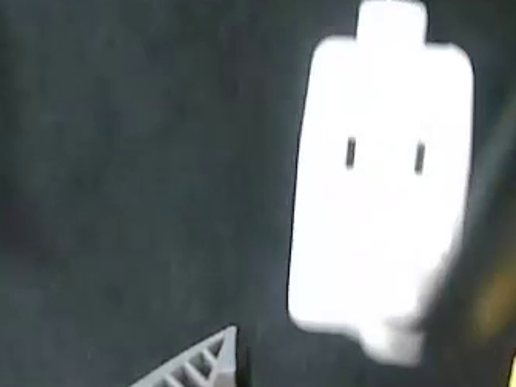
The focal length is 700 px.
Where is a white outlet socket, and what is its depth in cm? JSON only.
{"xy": [382, 179], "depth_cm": 12.0}
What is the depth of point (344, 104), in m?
0.12
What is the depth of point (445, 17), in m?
0.13
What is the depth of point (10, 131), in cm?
14.1
